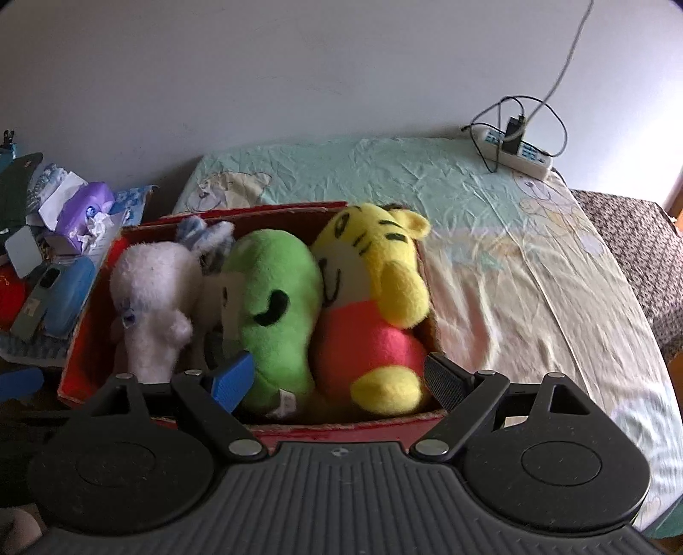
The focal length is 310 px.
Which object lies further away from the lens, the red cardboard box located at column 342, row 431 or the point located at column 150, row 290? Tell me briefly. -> It's the point located at column 150, row 290.
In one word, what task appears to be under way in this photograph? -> Grasping
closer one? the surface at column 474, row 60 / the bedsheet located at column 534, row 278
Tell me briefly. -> Should be the bedsheet located at column 534, row 278.
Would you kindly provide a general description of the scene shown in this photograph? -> A dark two-fingered gripper is positioned in front of a red-edged box containing several plush toys. The box rests against a surface covered with a pale printed cloth, on which a power strip with cables is lying. Assorted small items are gathered on the left, and a plain wall forms the background.
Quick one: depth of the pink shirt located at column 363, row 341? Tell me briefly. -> Approximately 20.6 cm.
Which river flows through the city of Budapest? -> The Danube flows through Budapest.
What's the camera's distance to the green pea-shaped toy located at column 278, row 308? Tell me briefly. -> 16.4 cm from the camera.
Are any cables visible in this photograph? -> Yes, cables are visible near the power strip at the upper right.
